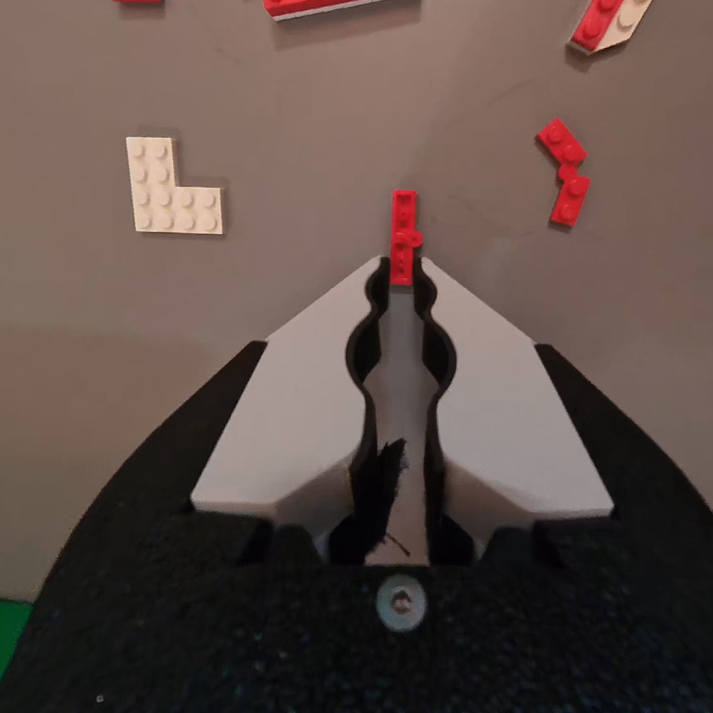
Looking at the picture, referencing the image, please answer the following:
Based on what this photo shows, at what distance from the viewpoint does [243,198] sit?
0.500ft

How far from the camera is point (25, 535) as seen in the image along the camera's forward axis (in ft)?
0.72

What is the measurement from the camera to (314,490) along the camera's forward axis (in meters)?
0.07

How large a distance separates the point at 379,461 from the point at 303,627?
12.9 cm

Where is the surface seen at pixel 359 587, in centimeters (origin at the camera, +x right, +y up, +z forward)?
(0.1, -2.7, 5.5)

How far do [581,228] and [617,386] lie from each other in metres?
0.06

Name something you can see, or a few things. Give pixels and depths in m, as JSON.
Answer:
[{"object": "smooth grey table", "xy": [24, 374], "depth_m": 0.192}, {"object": "white L-shaped plate", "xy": [171, 189], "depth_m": 0.152}]

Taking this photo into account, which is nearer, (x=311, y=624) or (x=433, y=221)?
(x=311, y=624)

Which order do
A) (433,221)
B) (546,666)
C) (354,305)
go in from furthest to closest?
(433,221) → (354,305) → (546,666)

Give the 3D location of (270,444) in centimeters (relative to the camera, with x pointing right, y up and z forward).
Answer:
(-1.4, -1.4, 7.7)

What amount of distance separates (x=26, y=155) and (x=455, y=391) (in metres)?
0.18

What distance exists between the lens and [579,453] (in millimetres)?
71

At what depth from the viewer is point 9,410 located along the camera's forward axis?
0.20 meters

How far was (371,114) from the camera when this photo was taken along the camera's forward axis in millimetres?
135

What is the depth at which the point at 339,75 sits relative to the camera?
133mm

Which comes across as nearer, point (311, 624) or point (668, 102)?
point (311, 624)

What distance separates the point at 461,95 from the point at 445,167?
2.3cm

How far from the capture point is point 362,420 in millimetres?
79
